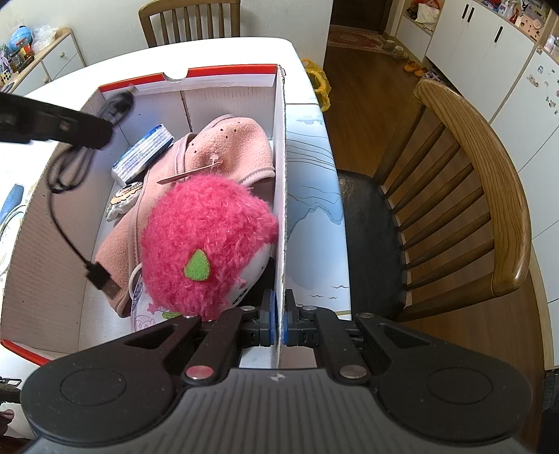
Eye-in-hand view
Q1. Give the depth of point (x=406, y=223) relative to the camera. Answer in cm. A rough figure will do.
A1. Approx. 60 centimetres

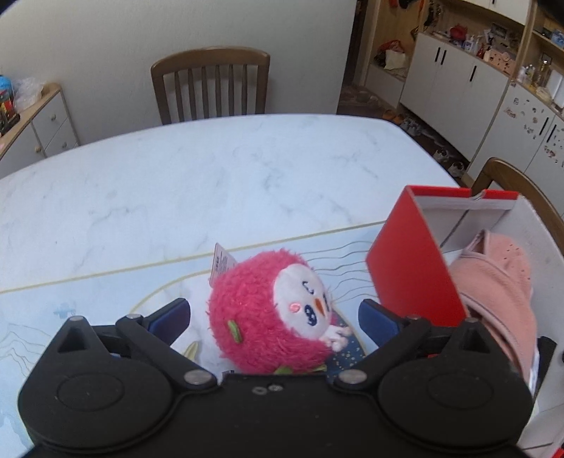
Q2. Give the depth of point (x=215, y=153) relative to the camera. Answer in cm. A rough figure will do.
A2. Approx. 38 centimetres

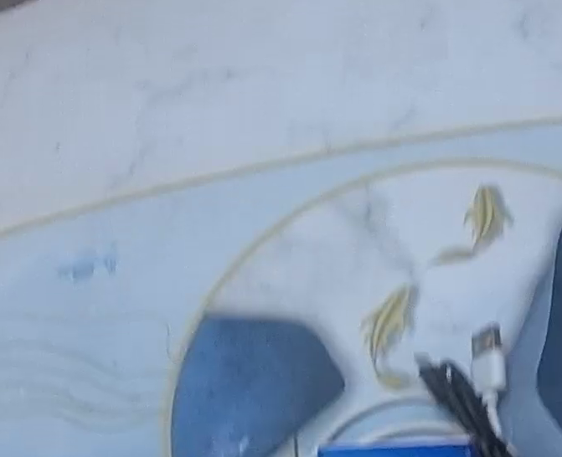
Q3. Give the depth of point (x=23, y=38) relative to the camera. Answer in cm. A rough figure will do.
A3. Approx. 50 centimetres

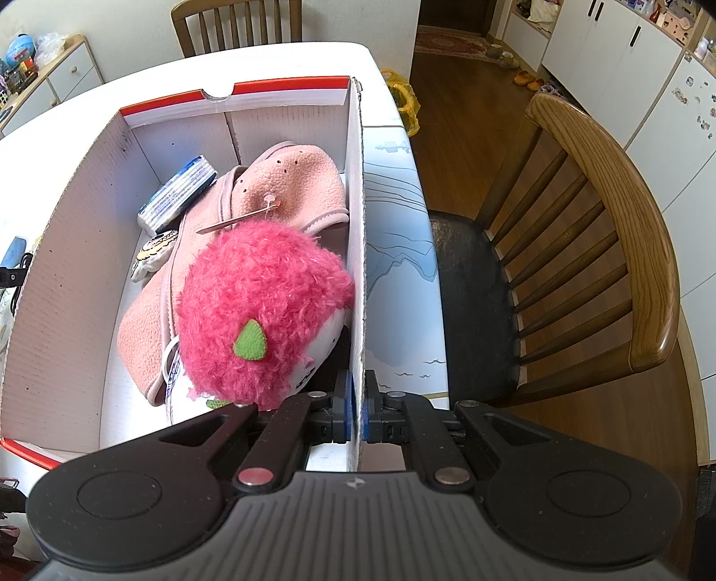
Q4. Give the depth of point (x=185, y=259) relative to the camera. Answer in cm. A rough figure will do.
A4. Approx. 20 centimetres

